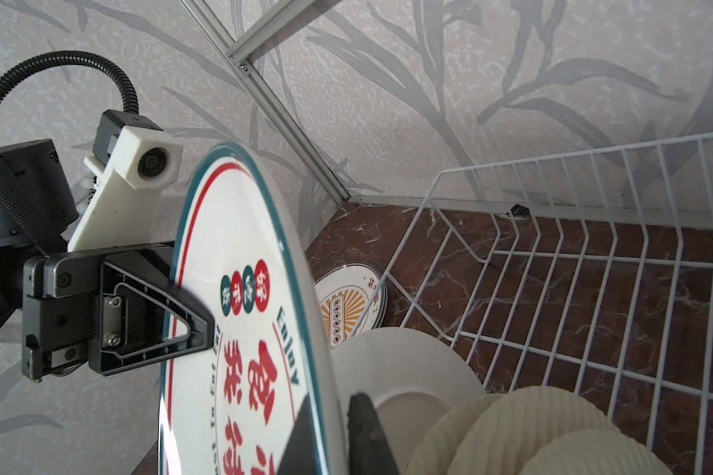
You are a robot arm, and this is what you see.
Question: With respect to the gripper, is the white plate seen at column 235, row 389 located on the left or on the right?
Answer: left

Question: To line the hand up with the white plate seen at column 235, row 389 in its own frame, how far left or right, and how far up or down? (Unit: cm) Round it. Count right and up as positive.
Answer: [-4, -5]

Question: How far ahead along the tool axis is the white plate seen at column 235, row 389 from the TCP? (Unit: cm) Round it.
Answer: 4

